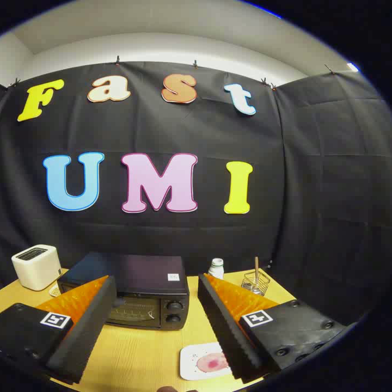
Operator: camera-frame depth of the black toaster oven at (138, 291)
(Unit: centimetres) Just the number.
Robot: 32.5
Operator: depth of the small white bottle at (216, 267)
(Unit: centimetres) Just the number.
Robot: 53.7
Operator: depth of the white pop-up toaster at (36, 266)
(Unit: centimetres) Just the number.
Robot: 38.8
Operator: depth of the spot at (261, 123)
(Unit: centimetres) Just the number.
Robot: 103.3
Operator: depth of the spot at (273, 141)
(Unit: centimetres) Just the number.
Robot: 106.1
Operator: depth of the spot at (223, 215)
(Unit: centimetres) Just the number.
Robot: 93.9
